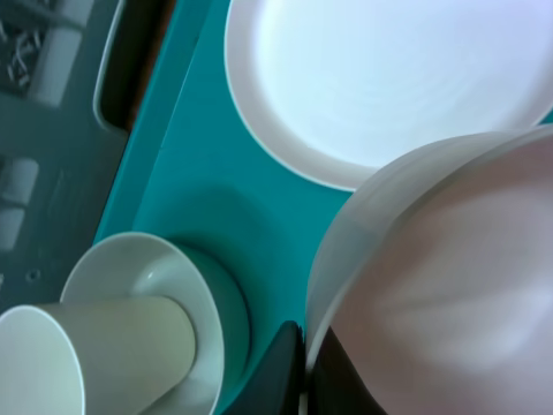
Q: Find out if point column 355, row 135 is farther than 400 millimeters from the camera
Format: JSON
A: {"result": false}
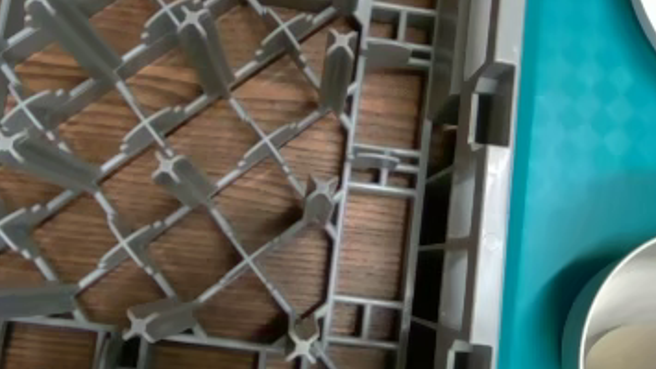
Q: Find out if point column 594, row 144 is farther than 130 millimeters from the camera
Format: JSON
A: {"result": true}
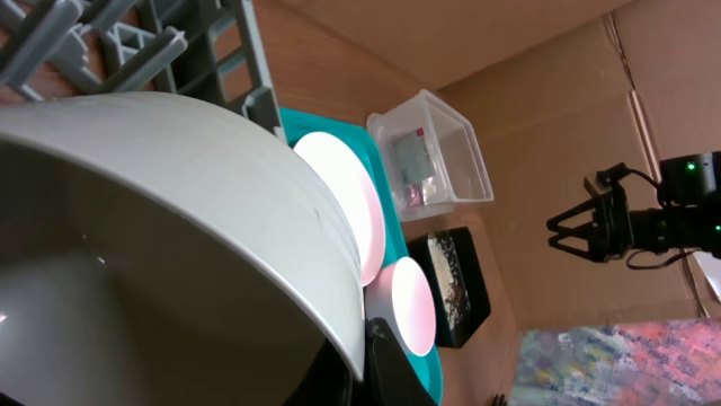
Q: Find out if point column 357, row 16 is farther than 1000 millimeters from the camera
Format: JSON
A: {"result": false}
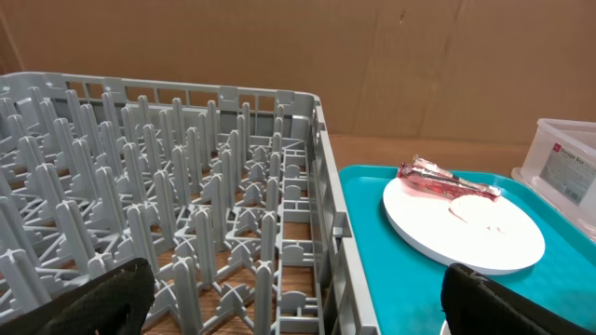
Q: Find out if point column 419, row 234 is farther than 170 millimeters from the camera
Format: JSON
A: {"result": true}
